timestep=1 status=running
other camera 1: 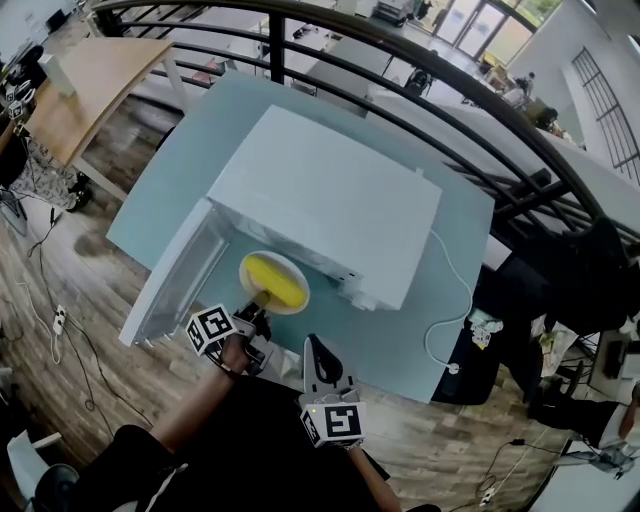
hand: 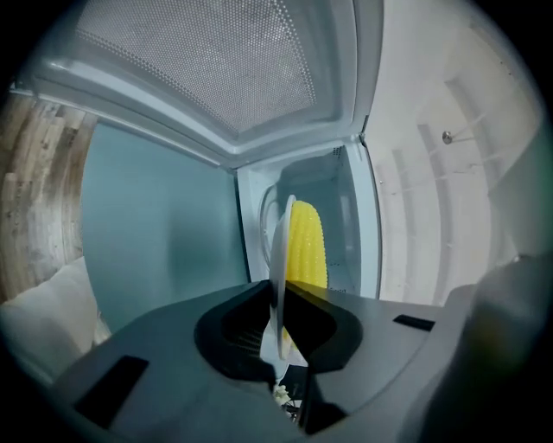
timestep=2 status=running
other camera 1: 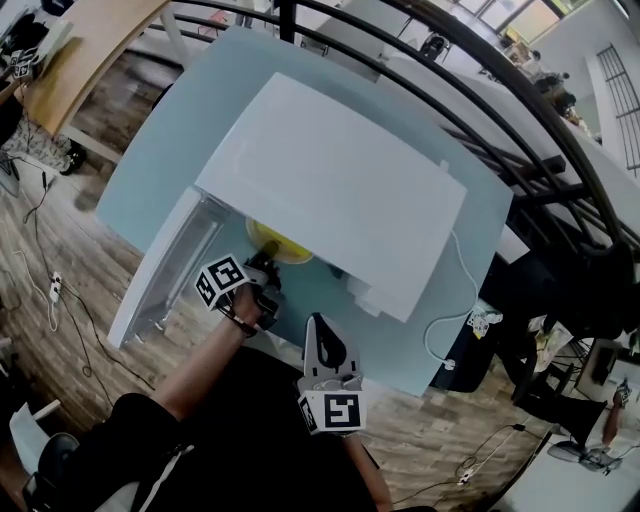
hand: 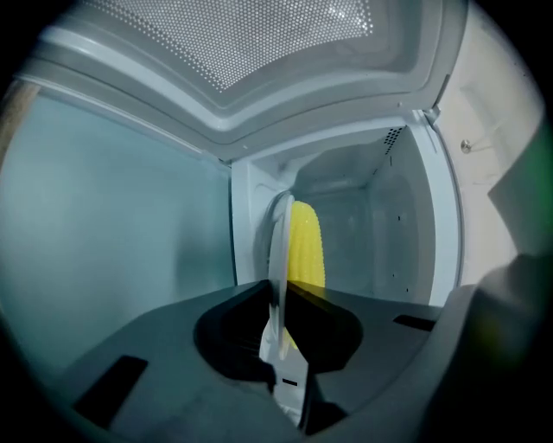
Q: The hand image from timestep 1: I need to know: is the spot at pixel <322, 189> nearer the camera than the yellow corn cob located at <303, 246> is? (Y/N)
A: N.
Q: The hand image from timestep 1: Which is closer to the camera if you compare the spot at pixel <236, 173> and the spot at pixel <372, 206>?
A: The spot at pixel <372, 206>.
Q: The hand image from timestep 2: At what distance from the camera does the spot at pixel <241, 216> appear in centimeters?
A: 15.0 centimeters.
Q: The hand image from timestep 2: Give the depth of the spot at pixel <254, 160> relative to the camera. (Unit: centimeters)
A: 15.2 centimeters.
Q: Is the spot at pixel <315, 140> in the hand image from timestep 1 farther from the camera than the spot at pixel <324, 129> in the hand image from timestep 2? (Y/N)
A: Y.
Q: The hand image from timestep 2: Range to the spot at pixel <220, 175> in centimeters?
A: 16.4 centimeters.
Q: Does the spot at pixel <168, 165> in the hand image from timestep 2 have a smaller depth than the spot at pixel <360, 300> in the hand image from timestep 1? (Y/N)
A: N.
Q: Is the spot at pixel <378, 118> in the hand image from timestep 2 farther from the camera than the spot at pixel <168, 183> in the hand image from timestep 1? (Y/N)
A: N.
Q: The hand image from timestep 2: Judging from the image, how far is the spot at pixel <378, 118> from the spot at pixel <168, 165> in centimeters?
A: 20.5 centimeters.
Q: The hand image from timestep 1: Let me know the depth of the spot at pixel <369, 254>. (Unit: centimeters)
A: 17.3 centimeters.
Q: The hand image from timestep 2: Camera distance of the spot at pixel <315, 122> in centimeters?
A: 10.2 centimeters.
